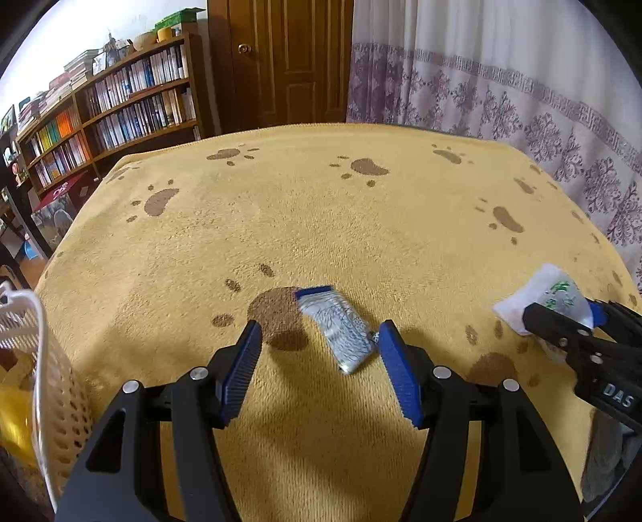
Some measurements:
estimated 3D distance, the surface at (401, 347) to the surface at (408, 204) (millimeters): 158
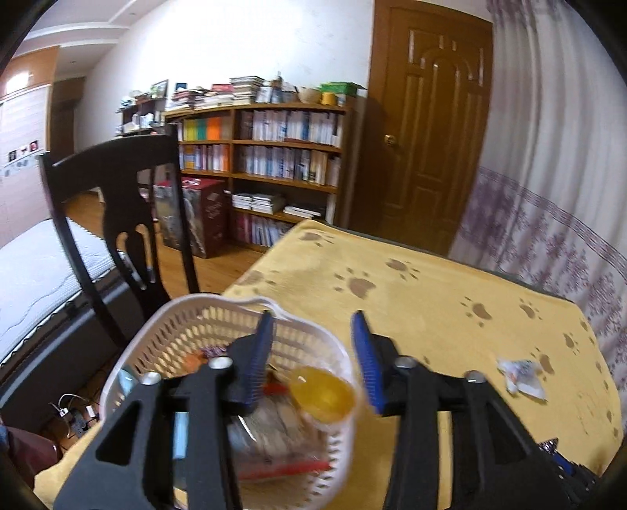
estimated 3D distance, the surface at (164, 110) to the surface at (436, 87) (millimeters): 2497
